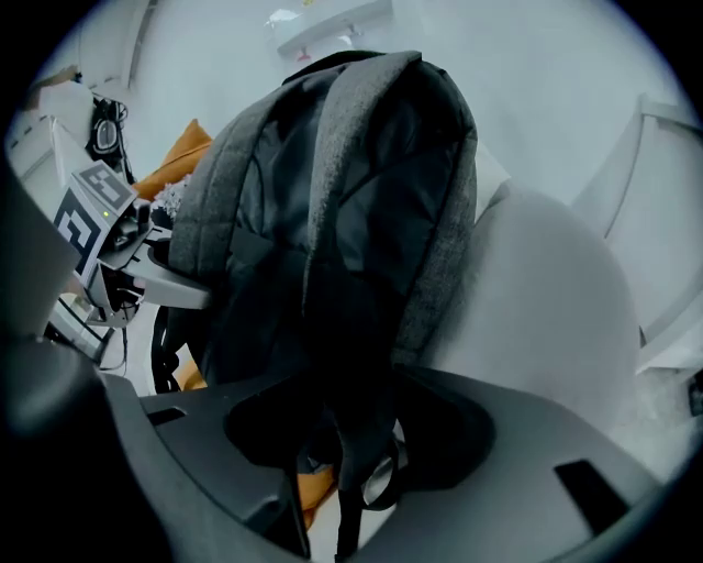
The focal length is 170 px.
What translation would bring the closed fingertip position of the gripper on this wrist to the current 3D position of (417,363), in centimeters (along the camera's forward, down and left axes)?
(2.3, 1.6, -6.1)

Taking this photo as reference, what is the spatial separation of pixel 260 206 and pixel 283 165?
0.058 metres

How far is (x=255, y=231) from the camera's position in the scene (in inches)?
7.40

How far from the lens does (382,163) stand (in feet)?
0.376

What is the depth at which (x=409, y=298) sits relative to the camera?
119 millimetres

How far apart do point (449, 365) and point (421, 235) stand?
0.101m

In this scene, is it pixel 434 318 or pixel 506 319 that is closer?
pixel 506 319

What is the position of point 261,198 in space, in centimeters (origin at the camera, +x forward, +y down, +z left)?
(18.1, -10.7, 11.7)

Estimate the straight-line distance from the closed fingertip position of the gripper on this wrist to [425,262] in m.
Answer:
0.089

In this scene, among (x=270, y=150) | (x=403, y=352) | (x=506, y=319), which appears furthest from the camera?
(x=270, y=150)

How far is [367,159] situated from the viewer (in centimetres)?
12.0

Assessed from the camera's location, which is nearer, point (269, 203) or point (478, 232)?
point (478, 232)

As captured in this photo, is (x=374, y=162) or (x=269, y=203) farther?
(x=269, y=203)

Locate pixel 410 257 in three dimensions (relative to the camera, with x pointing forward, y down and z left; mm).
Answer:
(117, -18, -41)

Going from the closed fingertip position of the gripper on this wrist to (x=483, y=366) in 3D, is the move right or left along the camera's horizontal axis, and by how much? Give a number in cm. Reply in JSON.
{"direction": "right", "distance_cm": 9.8}

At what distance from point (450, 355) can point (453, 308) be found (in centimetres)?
3.7

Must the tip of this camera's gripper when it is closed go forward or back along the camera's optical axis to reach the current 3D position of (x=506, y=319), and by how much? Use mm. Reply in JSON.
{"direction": "back", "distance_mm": 19}

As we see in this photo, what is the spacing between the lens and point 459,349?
107 millimetres

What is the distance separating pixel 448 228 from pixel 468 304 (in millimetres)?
57

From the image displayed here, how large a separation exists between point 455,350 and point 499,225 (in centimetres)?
10.4

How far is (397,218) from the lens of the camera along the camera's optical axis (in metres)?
0.117

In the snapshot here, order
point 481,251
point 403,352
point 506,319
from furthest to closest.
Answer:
point 403,352, point 481,251, point 506,319

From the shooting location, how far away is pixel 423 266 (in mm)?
114

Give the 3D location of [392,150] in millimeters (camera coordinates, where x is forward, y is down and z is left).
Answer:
(109, -105, -30)

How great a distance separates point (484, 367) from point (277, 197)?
252mm

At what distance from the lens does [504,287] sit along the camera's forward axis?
0.303 feet

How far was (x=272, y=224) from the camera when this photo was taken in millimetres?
172
